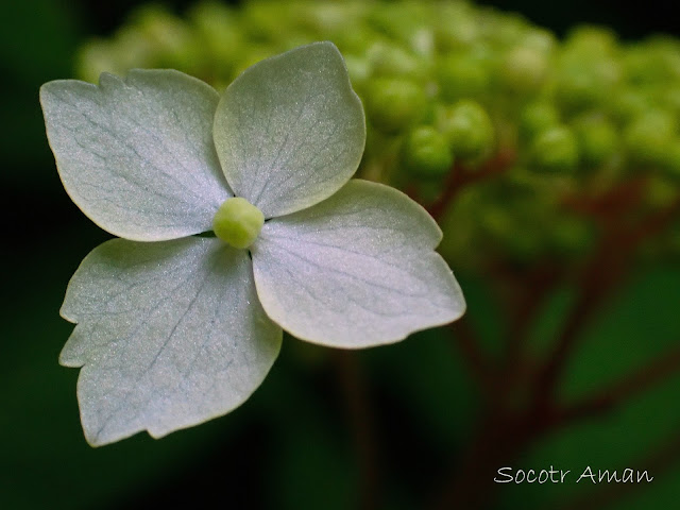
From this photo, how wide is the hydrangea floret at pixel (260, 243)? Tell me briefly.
The hydrangea floret at pixel (260, 243) has a width of 2.5cm.
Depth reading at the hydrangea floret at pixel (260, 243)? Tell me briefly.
The estimated depth of the hydrangea floret at pixel (260, 243) from the camera is 9.3cm.
